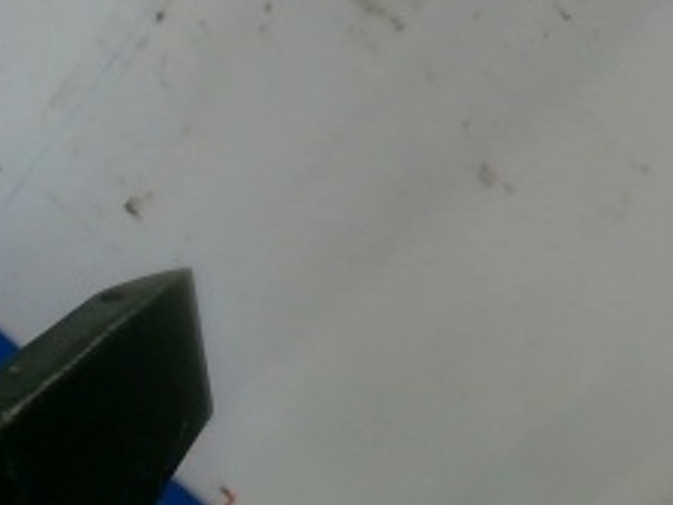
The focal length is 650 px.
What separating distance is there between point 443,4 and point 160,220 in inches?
5.54

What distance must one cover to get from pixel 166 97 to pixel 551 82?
14.8 centimetres

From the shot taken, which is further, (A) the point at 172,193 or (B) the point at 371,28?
(A) the point at 172,193

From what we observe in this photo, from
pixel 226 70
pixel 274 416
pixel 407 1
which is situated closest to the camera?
pixel 407 1

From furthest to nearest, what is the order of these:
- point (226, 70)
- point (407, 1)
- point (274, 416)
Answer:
point (274, 416) > point (226, 70) > point (407, 1)

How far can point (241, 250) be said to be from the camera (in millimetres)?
275

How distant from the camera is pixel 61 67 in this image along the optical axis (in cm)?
27.4

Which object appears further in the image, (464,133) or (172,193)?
(172,193)

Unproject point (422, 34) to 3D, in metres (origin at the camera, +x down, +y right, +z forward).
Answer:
(-0.081, 0.032, 0.241)

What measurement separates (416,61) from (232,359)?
145mm

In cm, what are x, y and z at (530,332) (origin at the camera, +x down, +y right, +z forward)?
(3.3, 7.9, 25.7)

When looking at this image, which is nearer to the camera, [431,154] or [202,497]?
[431,154]

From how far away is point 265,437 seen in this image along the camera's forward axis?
0.29 metres

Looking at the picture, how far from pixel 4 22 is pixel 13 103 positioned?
0.03 m

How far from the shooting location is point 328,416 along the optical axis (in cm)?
28.4

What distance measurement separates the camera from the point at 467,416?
0.27 m

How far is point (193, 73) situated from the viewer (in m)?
0.26

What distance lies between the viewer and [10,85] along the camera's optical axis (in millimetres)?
280

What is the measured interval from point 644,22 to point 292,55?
0.13 meters

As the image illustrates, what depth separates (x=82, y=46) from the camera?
270mm

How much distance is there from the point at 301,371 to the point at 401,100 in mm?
120

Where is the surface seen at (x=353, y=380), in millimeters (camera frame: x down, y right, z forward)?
(54, 8, 278)

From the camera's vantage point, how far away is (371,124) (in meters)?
0.25
